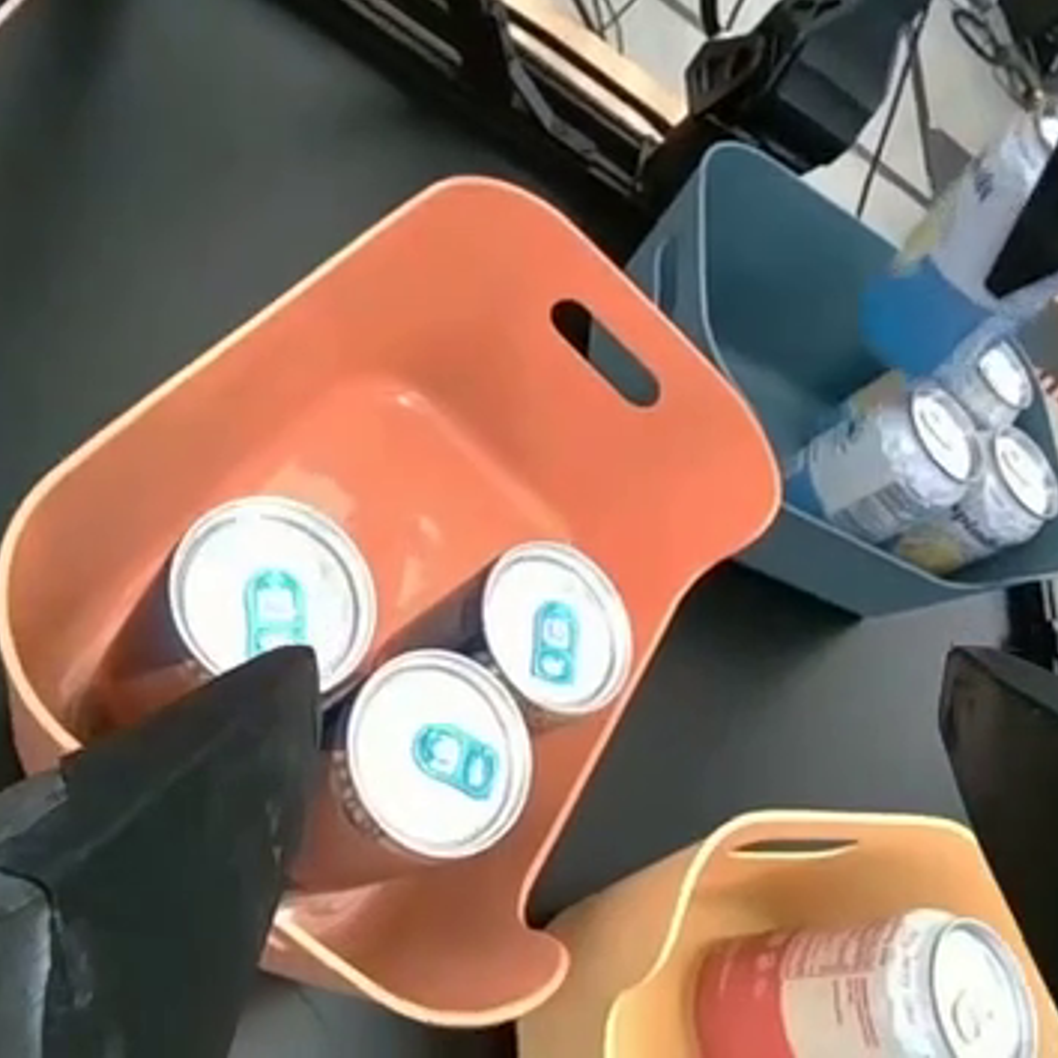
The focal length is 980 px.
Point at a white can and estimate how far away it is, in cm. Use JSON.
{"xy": [898, 987], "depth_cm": 32.9}
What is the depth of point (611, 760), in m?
0.441
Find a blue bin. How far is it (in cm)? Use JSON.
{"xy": [757, 264], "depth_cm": 56.7}
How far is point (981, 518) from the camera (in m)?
0.506
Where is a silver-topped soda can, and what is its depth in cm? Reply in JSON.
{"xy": [419, 802], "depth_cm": 23.4}
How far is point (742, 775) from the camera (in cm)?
48.6
